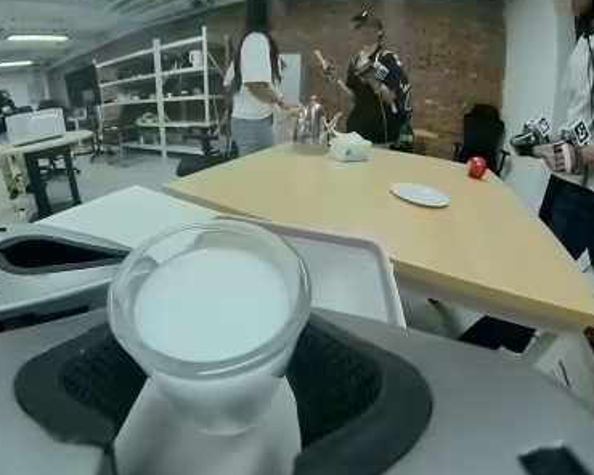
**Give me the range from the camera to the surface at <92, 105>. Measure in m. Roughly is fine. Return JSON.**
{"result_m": 2.5}

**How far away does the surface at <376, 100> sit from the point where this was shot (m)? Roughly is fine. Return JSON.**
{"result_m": 1.4}

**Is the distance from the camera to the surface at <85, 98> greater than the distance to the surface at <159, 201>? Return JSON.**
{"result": true}

